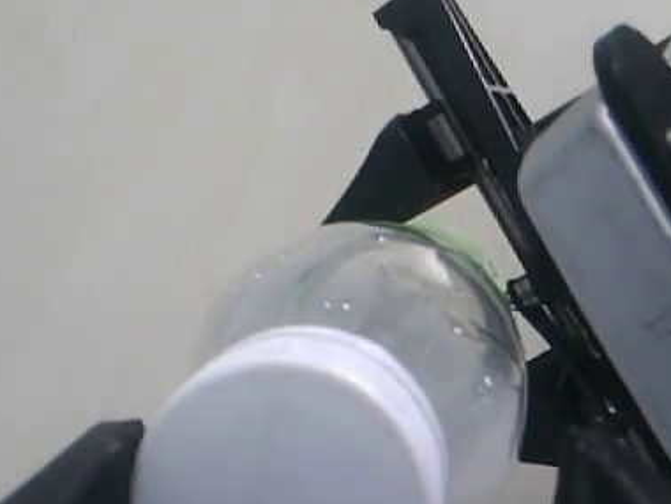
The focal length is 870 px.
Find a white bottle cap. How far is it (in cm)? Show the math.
Location: (290, 496)
Edge pixels: (133, 497), (444, 497)
Size in pixels = 444 - 133 = 311 px
True size: about 3.8 cm
Depth = focal length * true size / size in pixels = 870 * 3.8 / 311 = 10.6 cm
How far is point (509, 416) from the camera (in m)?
0.17
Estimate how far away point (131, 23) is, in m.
0.37
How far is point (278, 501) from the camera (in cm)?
10.6
